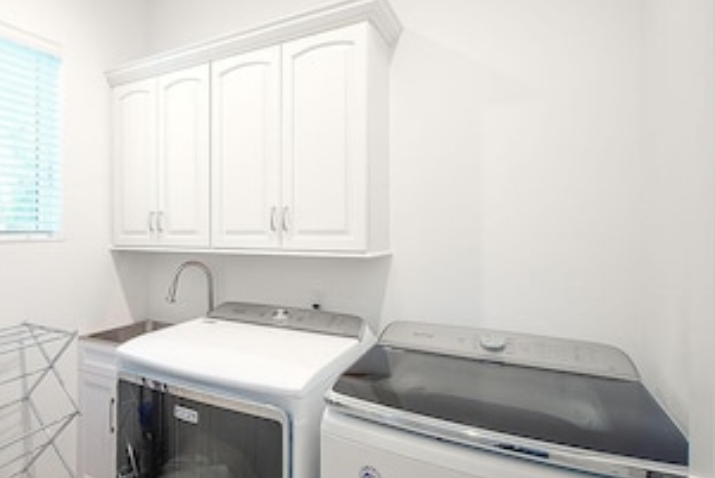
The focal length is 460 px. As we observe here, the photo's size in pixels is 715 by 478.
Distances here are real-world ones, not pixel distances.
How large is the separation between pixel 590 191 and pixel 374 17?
3.35 feet

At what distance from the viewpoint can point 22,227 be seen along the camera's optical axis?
1.81 m

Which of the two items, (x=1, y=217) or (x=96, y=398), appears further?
(x=96, y=398)

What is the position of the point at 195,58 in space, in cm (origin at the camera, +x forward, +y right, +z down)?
(203, -80, -86)

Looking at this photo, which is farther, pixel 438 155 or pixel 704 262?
pixel 438 155

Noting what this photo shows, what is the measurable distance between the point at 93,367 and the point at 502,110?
2.17 meters

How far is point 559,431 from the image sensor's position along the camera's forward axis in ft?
4.17

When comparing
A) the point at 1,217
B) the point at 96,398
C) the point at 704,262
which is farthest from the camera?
the point at 96,398

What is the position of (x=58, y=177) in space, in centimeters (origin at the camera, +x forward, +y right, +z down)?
(195, -151, -31)

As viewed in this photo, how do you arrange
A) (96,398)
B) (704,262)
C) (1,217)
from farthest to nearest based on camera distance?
(96,398)
(1,217)
(704,262)

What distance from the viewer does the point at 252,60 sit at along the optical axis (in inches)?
77.1

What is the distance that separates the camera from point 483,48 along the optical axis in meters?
2.07

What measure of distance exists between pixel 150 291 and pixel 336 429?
67.2 inches

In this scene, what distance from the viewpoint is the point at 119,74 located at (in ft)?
7.11

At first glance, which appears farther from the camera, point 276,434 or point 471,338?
point 471,338

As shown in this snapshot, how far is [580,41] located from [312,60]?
3.15ft

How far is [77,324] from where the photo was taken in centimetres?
206

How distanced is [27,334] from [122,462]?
0.83 m

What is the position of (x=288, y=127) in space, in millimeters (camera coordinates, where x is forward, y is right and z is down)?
(1932, -338, -474)

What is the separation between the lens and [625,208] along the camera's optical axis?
76.6 inches

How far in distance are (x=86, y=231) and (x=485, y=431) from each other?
199 centimetres

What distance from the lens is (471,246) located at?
81.9 inches

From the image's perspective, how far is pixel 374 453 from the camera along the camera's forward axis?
1264 mm
